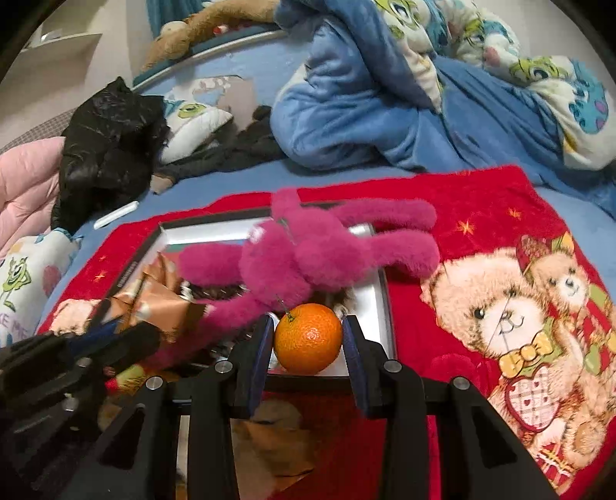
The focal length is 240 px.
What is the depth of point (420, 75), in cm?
34.1
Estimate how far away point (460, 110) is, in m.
0.372
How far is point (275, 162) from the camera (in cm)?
61.3
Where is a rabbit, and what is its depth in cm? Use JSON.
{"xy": [304, 254], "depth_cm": 15.0}
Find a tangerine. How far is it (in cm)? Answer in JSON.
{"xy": [308, 339], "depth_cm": 10.6}
